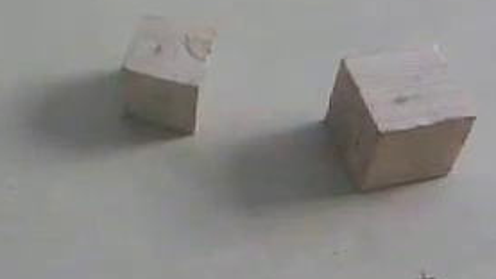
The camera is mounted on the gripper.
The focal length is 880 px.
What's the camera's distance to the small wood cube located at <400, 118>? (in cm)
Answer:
40.5
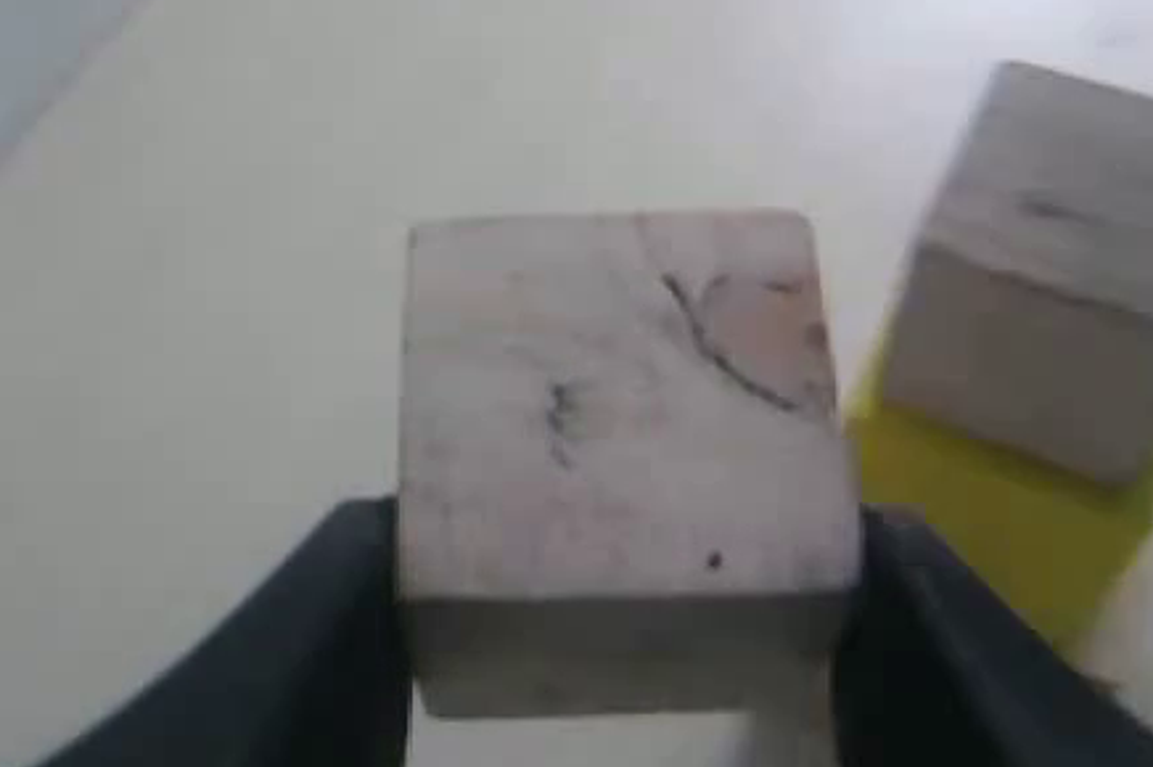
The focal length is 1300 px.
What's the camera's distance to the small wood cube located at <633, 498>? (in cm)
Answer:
10.8
